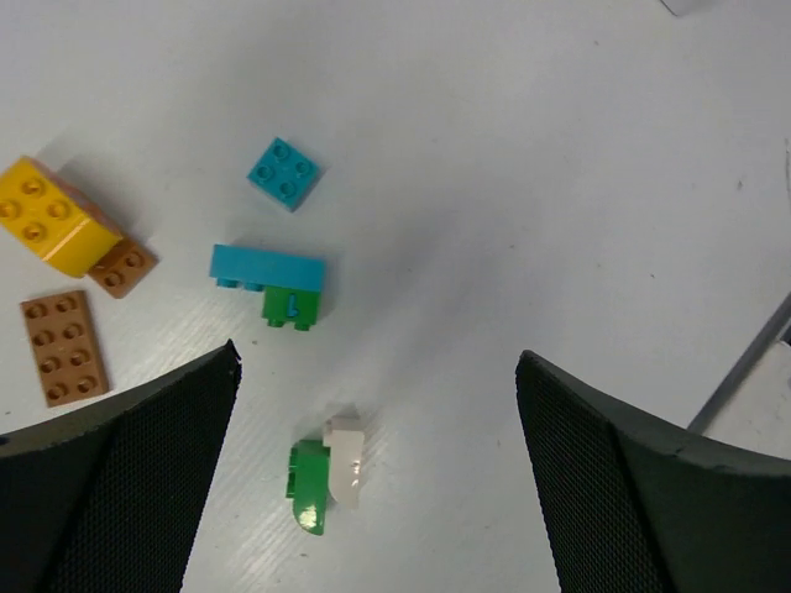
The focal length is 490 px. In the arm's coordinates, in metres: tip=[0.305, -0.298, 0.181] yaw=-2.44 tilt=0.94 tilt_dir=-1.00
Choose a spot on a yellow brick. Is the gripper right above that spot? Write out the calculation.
Yellow brick: at (45, 213)
Spot straight below the gripper: (342, 337)
Gap right in the image ~ -0.155 m
Gap up in the image ~ 0.064 m
Image right, in the arm's axes = (cos(yaw), sin(yaw)) = (cos(-2.44), sin(-2.44)) = (-0.764, -0.645)
Image up, in the arm's axes = (-sin(yaw), cos(yaw)) = (0.645, -0.764)
Move = gap right * image right + gap up * image up = -0.155 * (-0.764, -0.645) + 0.064 * (0.645, -0.764) = (0.160, 0.051) m
Goal = tip + move = (0.305, -0.298) + (0.160, 0.051) = (0.465, -0.247) m
Length of the move = sqrt(0.160**2 + 0.051**2) = 0.168 m
Lined up (within 0.02 m)? 0.168 >= 0.02, so no
